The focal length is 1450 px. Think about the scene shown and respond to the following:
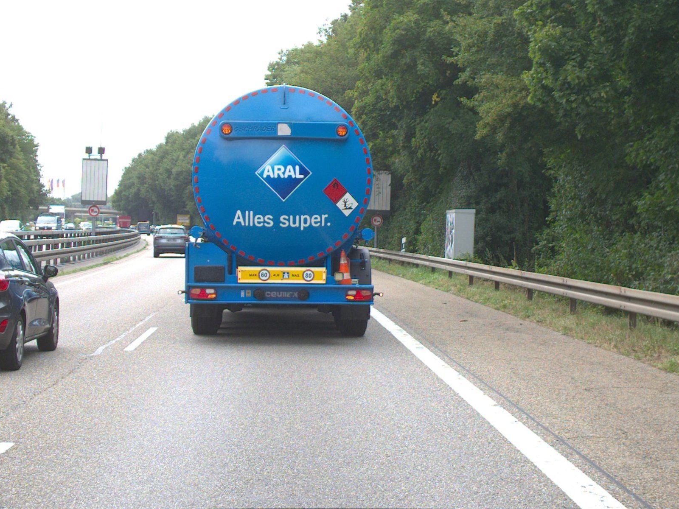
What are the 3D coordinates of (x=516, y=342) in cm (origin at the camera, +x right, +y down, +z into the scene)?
(243, 120, 2004)

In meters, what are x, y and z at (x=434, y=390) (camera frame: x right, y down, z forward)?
(0.91, 1.30, 13.97)

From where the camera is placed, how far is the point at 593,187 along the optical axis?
1454 inches

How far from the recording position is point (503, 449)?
10189 mm

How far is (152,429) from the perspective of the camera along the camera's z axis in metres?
11.0

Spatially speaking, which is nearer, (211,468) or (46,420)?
(211,468)

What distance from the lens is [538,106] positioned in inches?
1317

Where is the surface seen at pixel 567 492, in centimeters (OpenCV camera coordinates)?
(134, 139, 856)

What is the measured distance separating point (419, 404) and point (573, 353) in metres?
6.12

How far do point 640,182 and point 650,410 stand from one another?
21.9 meters

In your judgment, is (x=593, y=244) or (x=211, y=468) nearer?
(x=211, y=468)

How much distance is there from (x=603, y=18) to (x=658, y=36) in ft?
4.72

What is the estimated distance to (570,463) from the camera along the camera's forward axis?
9.60m

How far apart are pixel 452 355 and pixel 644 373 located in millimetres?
2773

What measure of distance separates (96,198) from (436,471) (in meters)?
66.2

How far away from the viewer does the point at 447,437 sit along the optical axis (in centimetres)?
1074

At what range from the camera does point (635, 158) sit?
3327 cm

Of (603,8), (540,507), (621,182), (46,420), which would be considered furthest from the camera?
(621,182)

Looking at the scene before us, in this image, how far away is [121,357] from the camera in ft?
55.3

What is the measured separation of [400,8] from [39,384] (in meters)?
35.7

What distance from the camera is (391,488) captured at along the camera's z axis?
8597 mm

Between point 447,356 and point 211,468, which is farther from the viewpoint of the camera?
point 447,356

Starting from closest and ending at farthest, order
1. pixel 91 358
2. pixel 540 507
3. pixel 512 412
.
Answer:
pixel 540 507, pixel 512 412, pixel 91 358
